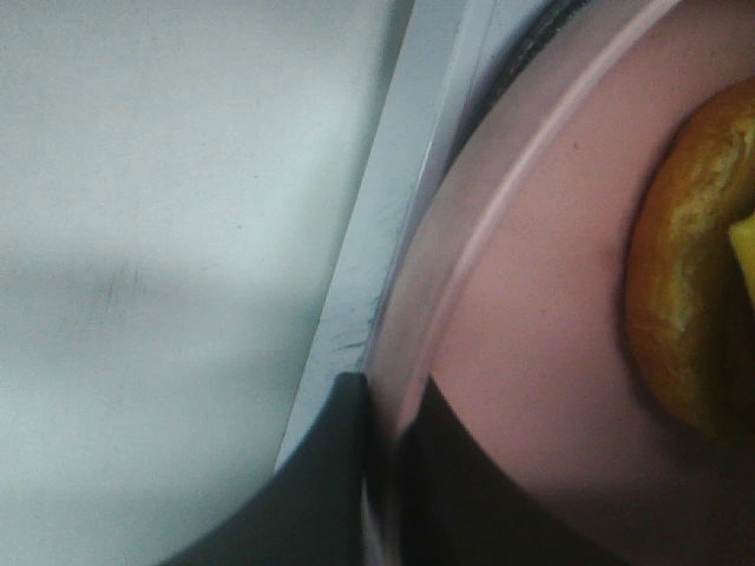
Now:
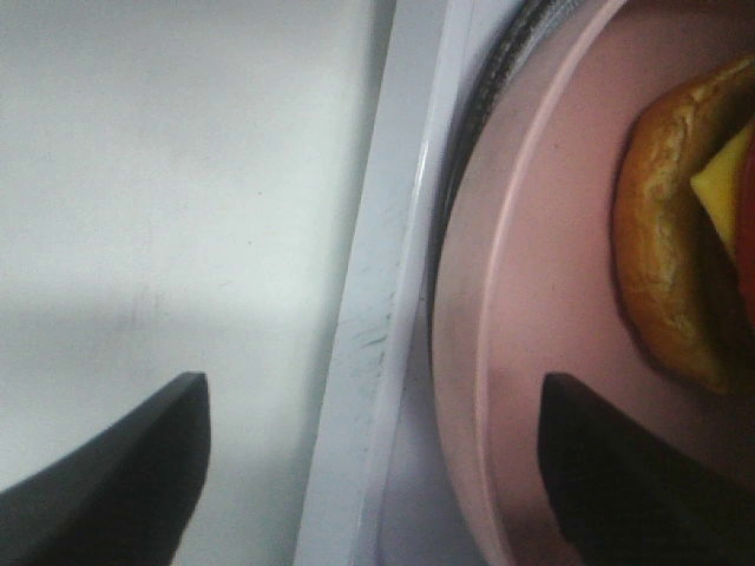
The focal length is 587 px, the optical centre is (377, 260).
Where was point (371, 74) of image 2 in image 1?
[386, 67]
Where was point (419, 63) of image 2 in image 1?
[432, 59]
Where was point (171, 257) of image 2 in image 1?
[156, 233]
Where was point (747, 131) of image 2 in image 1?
out of view
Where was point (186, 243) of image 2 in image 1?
[173, 220]
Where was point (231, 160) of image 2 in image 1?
[229, 140]
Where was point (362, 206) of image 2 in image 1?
[359, 203]
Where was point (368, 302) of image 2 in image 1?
[352, 303]
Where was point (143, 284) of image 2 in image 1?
[123, 258]
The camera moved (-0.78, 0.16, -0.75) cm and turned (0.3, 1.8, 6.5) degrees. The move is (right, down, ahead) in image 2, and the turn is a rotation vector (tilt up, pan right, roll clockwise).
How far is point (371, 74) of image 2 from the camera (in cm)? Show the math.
In image 1: (386, 67)
Lens distortion: small
Corrected for the turn = (386, 67) rotated by (-0.3, -1.8, -6.5) degrees = (346, 72)
Parallax in x = 346 − 371 = -25 px
Pixels from centre = 346 − 377 = -31 px
Depth = (focal length × move right − pixels from centre × move ahead) ÷ parallax = (587 × (-0.78) − (-31) × (-0.75)) ÷ (-25) = (-457.86 − 23.25) ÷ (-25) = -481.11 ÷ (-25) = 19.2 cm
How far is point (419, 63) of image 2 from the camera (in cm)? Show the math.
In image 1: (432, 59)
Lens distortion: small
Corrected for the turn = (432, 59) rotated by (-0.3, -1.8, -6.5) degrees = (391, 59)
Parallax in x = 391 − 419 = -28 px
Pixels from centre = 391 − 377 = 14 px
Depth = (focal length × move right − pixels from centre × move ahead) ÷ parallax = (587 × (-0.78) − 14 × (-0.75)) ÷ (-28) = (-457.86 − (-10.5)) ÷ (-28) = -447.36 ÷ (-28) = 16.0 cm
